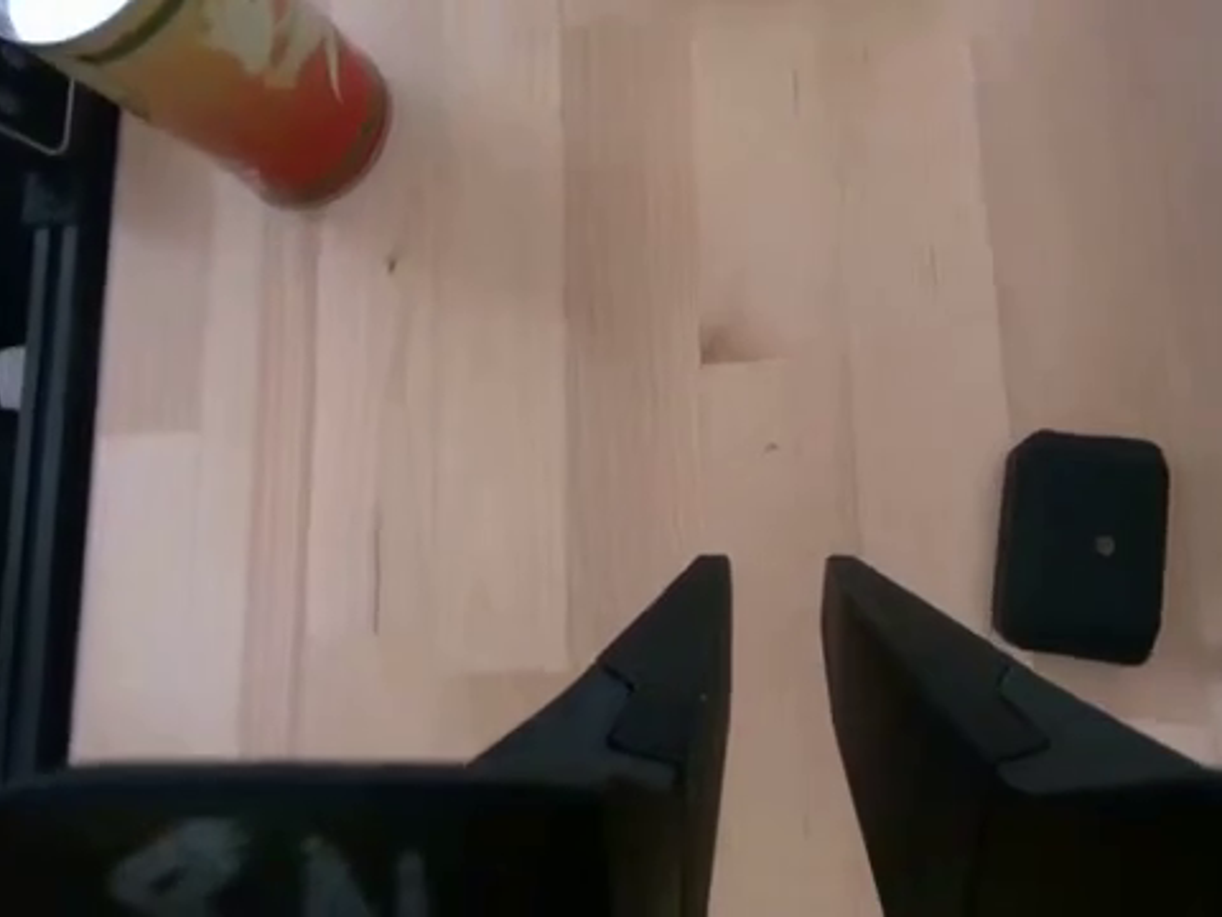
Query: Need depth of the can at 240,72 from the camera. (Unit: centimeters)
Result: 24.3 cm
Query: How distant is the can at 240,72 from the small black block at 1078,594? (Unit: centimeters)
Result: 28.6 cm
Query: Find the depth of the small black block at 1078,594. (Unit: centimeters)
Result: 22.0 cm
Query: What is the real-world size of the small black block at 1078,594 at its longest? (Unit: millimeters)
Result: 60 mm
